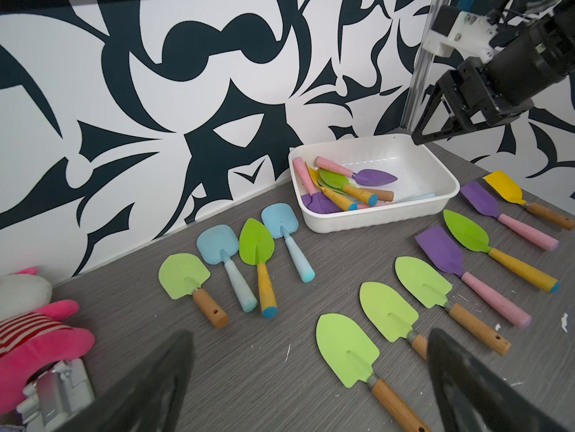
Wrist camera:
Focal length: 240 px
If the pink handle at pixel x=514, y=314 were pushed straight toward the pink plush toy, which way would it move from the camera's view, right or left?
Left

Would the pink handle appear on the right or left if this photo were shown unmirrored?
Right

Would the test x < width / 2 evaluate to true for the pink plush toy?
Yes

